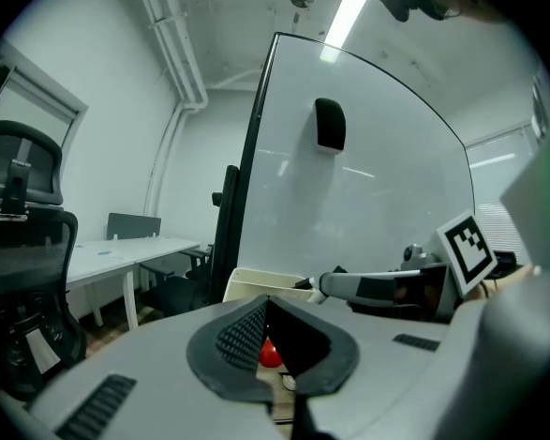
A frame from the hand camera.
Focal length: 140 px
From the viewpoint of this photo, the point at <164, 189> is one hundred sixty-six centimetres away.
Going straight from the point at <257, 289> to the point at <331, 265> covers fourteen centimetres.
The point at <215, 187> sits one hundred seventy-eight centimetres from the camera.
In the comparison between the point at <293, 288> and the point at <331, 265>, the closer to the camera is the point at <293, 288>.
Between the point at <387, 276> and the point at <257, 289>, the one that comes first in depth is the point at <387, 276>.
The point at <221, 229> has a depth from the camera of twenty-one centimetres.
